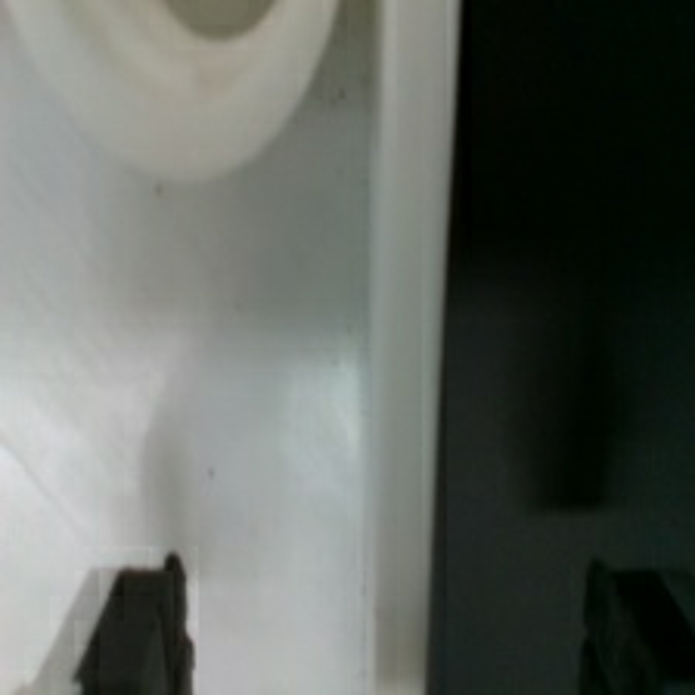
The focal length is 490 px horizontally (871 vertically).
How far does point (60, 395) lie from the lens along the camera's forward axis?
9.0 cm

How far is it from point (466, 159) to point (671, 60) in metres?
0.035

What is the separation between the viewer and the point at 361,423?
0.295 feet

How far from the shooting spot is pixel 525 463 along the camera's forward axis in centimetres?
9.5

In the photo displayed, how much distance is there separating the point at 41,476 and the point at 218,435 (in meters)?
0.034

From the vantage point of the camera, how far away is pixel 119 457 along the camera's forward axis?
0.093 m

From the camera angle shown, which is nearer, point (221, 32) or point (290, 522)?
point (221, 32)

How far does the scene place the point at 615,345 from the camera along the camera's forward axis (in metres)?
0.089

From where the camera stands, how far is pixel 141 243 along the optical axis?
0.083 meters

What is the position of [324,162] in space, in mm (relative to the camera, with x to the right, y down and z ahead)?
(-5, -17, 80)

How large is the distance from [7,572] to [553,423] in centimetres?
10.9

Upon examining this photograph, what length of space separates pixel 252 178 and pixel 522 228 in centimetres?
4.6

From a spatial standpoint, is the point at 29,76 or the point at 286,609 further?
the point at 286,609

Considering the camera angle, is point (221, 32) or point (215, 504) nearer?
point (221, 32)

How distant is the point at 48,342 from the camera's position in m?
0.087

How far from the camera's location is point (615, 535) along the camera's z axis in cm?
9.9

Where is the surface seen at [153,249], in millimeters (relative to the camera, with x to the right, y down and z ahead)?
(-34, -9, 83)

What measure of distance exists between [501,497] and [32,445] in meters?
0.089

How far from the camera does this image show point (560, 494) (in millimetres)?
96

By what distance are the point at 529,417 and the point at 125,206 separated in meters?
0.075

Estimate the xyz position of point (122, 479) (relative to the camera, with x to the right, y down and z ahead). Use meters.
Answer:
(-0.044, 0.015, 0.094)
